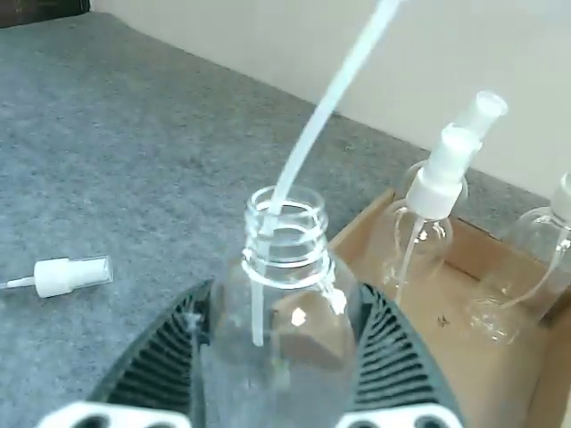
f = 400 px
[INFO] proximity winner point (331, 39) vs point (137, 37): point (331, 39)
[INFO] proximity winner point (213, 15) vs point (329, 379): point (329, 379)
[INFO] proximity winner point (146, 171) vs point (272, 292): point (272, 292)
